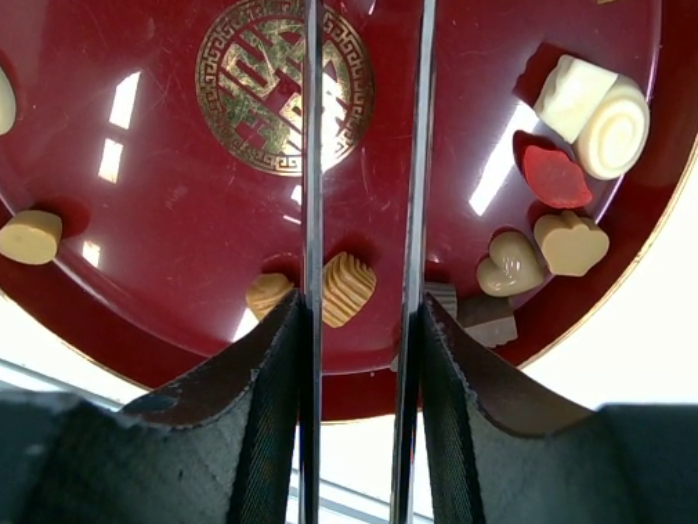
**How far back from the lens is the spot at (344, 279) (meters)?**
0.218m

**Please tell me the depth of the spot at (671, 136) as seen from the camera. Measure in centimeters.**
18.8cm

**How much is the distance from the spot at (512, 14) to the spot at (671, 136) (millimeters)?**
72mm

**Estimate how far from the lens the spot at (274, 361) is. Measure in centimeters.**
9.9cm

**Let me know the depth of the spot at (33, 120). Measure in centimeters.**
22.2cm

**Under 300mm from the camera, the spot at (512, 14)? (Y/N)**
Y

